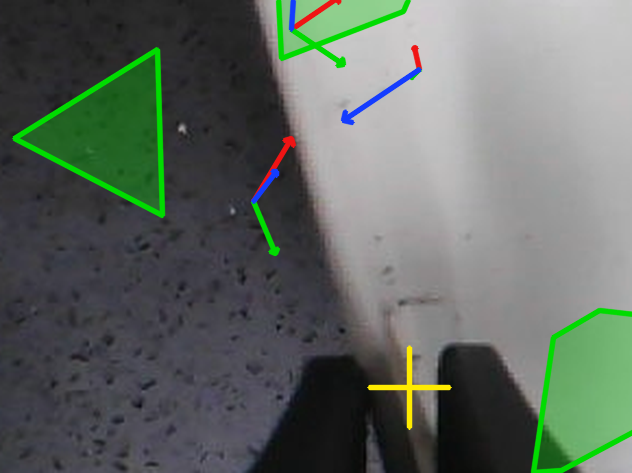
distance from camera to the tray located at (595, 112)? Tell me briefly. 13.9 centimetres, roughly.
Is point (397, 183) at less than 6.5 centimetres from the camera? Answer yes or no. no
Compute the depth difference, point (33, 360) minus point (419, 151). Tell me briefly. 9.4 centimetres farther.
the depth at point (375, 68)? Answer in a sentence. It's 13.5 centimetres away.
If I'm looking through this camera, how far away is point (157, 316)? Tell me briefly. Maybe 23.5 centimetres.
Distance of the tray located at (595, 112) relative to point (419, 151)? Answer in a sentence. That's roughly 2.4 centimetres.
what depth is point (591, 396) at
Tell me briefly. Roughly 13.9 centimetres from the viewpoint.
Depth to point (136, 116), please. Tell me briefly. Looks like 24.0 centimetres.
